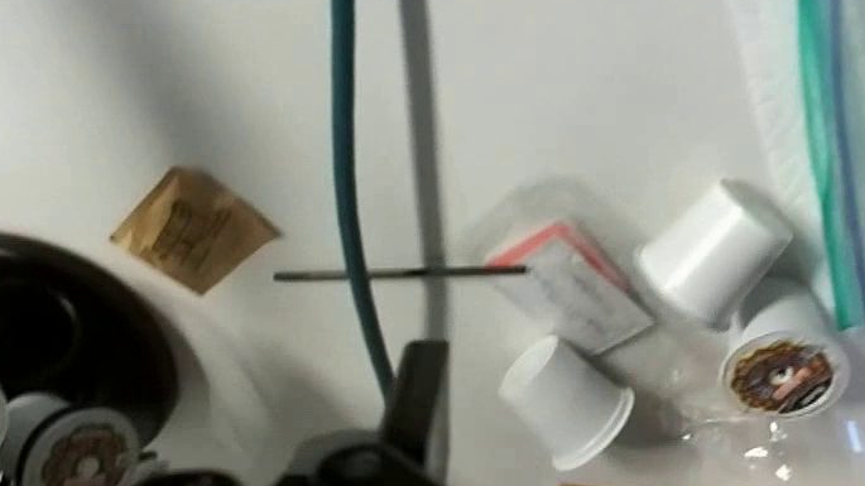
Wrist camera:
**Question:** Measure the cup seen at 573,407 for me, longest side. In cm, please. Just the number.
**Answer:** 5.7

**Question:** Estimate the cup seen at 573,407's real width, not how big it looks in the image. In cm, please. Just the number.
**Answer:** 3.9

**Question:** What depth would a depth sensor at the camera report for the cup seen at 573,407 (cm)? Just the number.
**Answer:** 41.2

